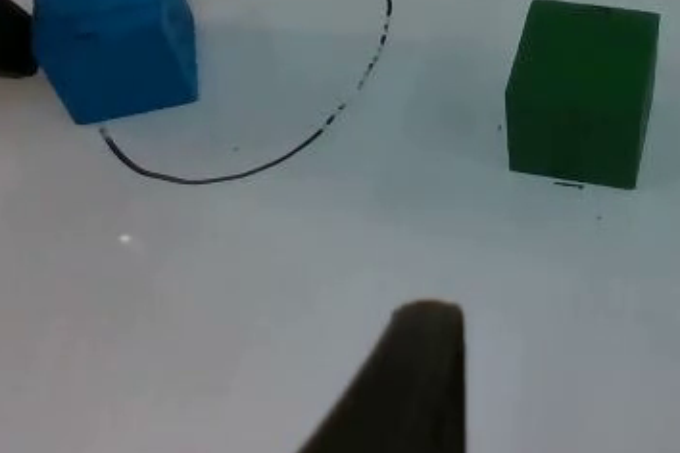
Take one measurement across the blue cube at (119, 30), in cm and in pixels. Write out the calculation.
True size ≈ 6.2 cm
Opposite edges: (33, 49), (191, 16)
Size in pixels = √((191 − 33)² + (49 − 16)²) = 161 px
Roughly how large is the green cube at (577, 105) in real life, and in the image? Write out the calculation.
True size ≈ 6.6 cm
Opposite edges: (566, 179), (592, 7)
Size in pixels = √((592 − 566)² + (179 − 7)²) = 174 px
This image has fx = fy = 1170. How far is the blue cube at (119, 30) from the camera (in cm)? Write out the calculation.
Distance = focal length × true size ÷ size in pixels = 1170 × 6.2 ÷ 161 = 45.1 cm
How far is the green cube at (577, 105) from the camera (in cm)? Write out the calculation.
Distance = focal length × true size ÷ size in pixels = 1170 × 6.6 ÷ 174 = 44.4 cm
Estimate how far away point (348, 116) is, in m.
0.47
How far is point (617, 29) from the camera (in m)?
0.43
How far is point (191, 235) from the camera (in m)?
0.44
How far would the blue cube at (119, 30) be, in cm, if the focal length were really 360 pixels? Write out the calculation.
Distance = focal length × true size ÷ size in pixels = 360 × 6.2 ÷ 161 = 13.9 cm
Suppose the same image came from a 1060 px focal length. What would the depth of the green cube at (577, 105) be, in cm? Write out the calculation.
Distance = focal length × true size ÷ size in pixels = 1060 × 6.6 ÷ 174 = 40.2 cm
